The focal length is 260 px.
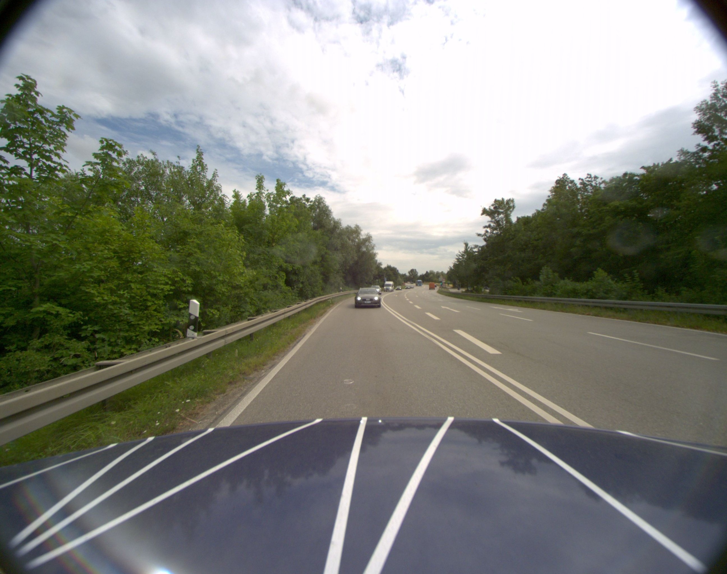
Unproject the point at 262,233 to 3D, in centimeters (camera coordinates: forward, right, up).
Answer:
(1318, -530, 289)

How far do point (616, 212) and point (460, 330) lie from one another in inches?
727

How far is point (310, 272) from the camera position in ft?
71.7

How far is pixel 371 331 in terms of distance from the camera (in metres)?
9.39

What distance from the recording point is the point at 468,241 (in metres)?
44.9

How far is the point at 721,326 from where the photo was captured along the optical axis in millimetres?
7948

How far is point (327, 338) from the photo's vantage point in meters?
8.14

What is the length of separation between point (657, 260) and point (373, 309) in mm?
19140

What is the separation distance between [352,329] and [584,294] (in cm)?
1495

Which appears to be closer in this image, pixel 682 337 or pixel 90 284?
pixel 90 284

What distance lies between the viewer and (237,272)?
8041 mm

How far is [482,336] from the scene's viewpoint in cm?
814

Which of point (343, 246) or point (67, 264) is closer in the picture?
point (67, 264)

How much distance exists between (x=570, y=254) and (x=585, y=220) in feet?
10.3

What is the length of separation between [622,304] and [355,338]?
40.3ft

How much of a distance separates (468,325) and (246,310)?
8785 millimetres

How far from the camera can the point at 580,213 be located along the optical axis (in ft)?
75.2

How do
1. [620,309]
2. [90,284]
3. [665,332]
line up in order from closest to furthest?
[90,284], [665,332], [620,309]

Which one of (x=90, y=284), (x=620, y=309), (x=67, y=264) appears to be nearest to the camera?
(x=90, y=284)

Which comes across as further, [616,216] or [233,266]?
[616,216]

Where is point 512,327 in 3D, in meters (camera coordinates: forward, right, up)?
(9.96, 5.78, -1.46)

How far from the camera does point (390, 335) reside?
8.54 meters

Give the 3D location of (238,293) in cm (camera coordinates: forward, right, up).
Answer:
(903, -447, -12)
